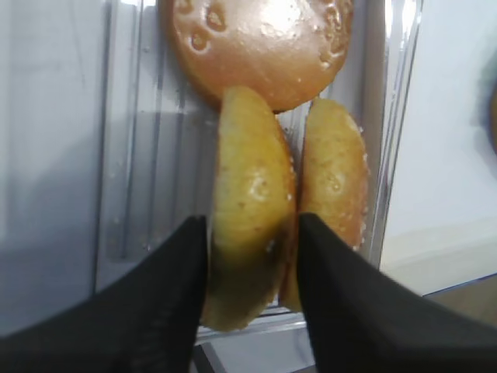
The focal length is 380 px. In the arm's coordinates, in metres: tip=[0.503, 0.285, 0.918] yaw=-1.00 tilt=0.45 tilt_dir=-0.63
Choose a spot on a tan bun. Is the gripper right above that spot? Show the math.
Tan bun: at (282, 48)
Spot straight below the gripper: (252, 256)
Error right in the picture ≈ 0.041 m
Error up in the picture ≈ 0.069 m
Picture right, in the arm's axes = (cos(yaw), sin(yaw)) = (cos(-1.00), sin(-1.00)) = (0.540, -0.841)
Picture up, in the arm's axes = (-sin(yaw), cos(yaw)) = (0.841, 0.540)
Move = error right · picture right + error up · picture up = 0.041 · (0.540, -0.841) + 0.069 · (0.841, 0.540) = (0.080, 0.003) m
New position = tip + move = (0.503, 0.285) + (0.080, 0.003) = (0.583, 0.288) m
Distance to move = √(0.080² + 0.003²) = 0.080 m
Lined up (within 0.02 m)? 0.080 ≥ 0.02, so no
